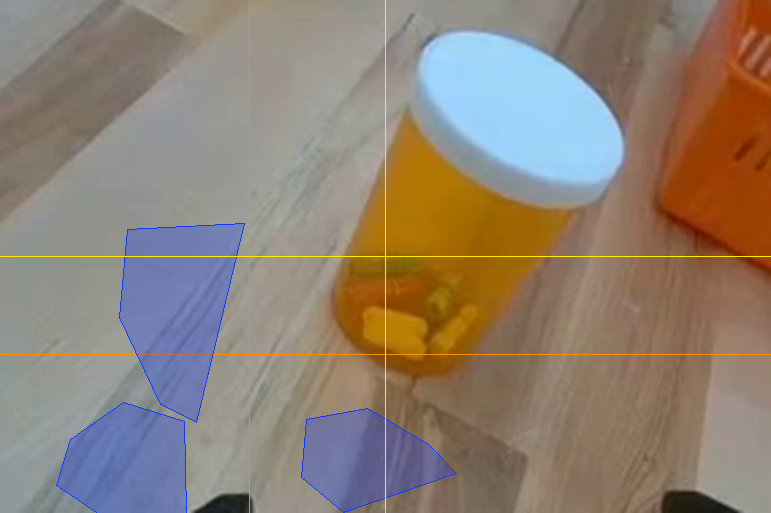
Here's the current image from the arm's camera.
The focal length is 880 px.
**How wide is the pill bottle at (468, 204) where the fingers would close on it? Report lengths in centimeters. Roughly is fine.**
~4 centimeters

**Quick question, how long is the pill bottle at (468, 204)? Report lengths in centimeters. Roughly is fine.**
~8 centimeters

